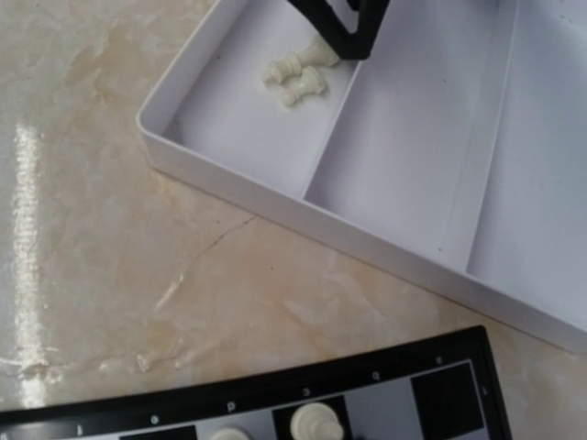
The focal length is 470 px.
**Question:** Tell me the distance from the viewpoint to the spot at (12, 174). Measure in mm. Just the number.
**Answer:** 216

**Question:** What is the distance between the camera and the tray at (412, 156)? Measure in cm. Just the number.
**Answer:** 25.6

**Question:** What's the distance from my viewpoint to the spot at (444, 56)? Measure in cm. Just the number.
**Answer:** 28.6

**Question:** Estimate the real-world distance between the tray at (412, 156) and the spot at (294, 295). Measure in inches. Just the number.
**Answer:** 4.1

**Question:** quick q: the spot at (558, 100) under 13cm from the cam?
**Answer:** No

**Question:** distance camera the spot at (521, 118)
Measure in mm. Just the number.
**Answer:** 280

